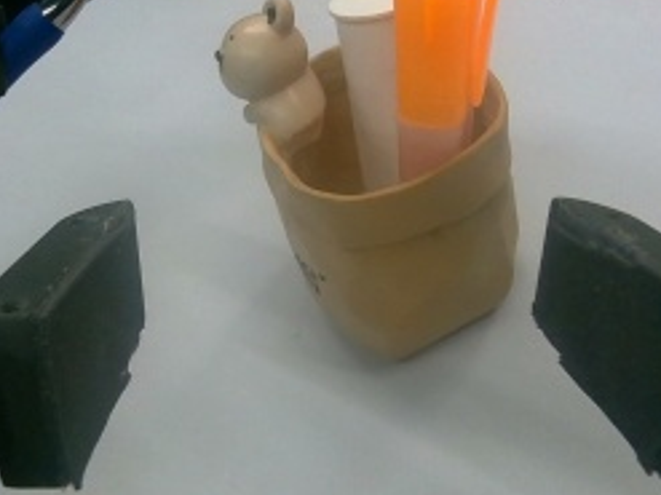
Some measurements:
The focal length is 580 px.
closest between the point at (640, 202) and the white tube at (370, 68) = The white tube at (370, 68)
farther from lens, the point at (365, 311) or the orange highlighter at (442, 28) = The point at (365, 311)
the tan cup at (402, 268) distance to camera = 15.9 cm
Euclidean distance the orange highlighter at (442, 28) to the little bear at (268, 68) = 6.0 cm
the little bear at (268, 68) z-depth = 16.0 cm
